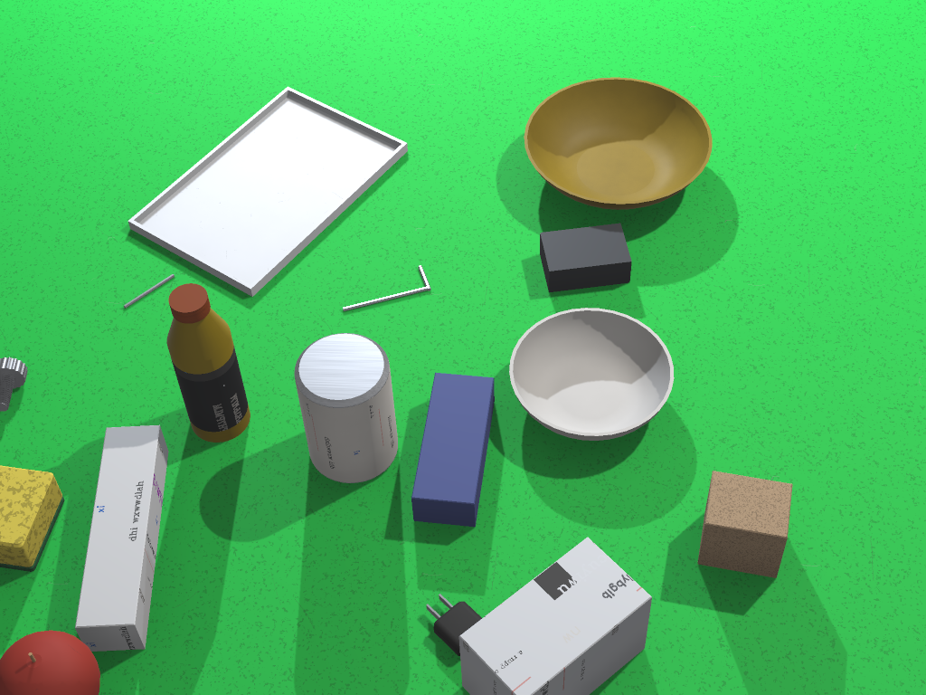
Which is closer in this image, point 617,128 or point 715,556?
point 715,556

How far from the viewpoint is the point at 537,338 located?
1.212 meters

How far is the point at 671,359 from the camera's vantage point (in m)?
1.179

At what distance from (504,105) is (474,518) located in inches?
20.05

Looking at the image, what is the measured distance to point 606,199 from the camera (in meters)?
1.348

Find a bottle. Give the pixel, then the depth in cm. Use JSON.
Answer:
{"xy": [206, 366], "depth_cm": 110.8}

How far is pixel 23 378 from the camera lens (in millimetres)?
1218

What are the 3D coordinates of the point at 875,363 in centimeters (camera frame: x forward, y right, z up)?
(121.7, 35.6, -1.4)

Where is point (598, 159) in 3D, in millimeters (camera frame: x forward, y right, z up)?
(1385, 133, 184)

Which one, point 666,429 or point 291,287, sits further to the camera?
point 291,287

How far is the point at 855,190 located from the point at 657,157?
19.1 centimetres

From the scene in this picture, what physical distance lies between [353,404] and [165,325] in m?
0.278

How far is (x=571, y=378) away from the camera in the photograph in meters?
1.211

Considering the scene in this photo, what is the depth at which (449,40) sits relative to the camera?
4.978 feet

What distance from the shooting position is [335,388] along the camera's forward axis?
3.533ft

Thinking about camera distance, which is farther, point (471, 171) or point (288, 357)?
point (471, 171)

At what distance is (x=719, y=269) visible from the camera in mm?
1293

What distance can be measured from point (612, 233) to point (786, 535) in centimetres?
36.0

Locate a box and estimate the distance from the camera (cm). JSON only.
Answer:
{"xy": [123, 540], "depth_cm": 108.0}
